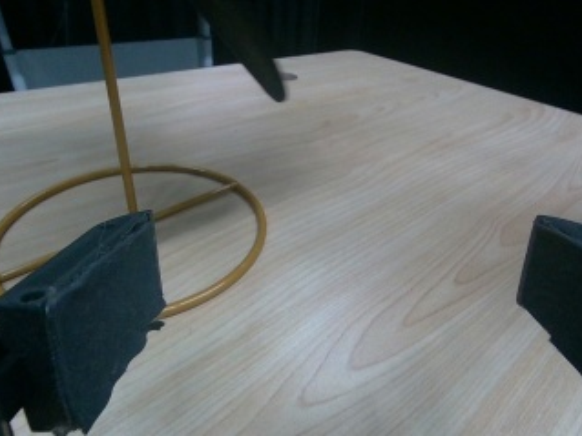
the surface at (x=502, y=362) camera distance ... 18.1 centimeters
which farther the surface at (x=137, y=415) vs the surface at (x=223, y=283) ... the surface at (x=223, y=283)
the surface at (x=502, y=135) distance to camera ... 42.6 centimeters
